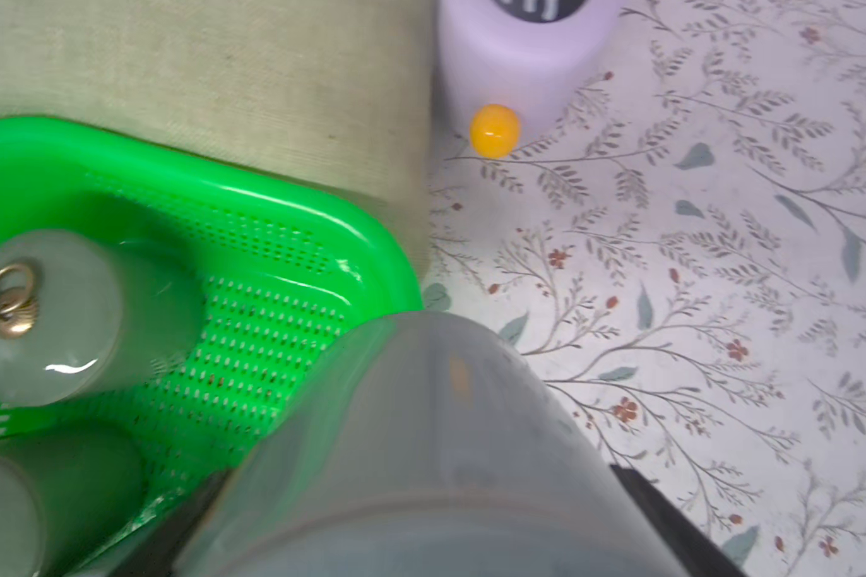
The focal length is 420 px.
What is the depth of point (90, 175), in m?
0.231
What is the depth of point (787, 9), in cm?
34.8
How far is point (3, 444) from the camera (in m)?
0.210
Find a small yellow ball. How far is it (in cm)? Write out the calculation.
Pixel: (495, 129)
Edge pixels: (470, 129), (519, 135)
Span in the image = √((519 - 470)² + (135 - 129)²) = 49 px
Physical span ≈ 3.0 cm
Distance from the camera = focal length × physical span / span in the image = 420 × 3.0 / 49 = 25.7 cm
